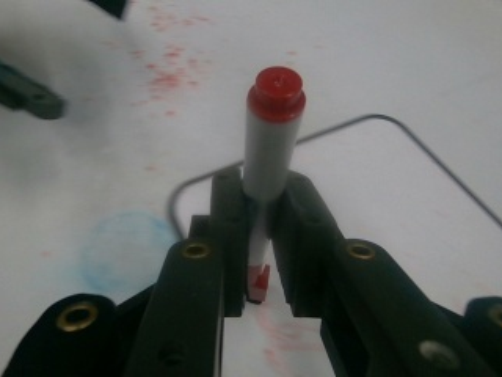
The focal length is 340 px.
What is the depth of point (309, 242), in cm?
7.6
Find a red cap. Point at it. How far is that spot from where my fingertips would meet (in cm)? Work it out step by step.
Where the fingertips would meet: at (257, 208), depth ≈ 11.2 cm
Red cap: at (275, 98), depth ≈ 6.7 cm
Forward = object depth − fingertip depth = 6.7 − 11.2 = -4.5 cm
Right of the fingertips ≈ 0.0 cm
Down from the fingertips ≈ -2.4 cm
Distance = √(forward² + right² + down²) = √((-4.5)² + 0.0² + (-2.4)²) = 5.1 cm
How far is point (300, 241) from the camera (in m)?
0.077
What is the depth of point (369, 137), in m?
0.215
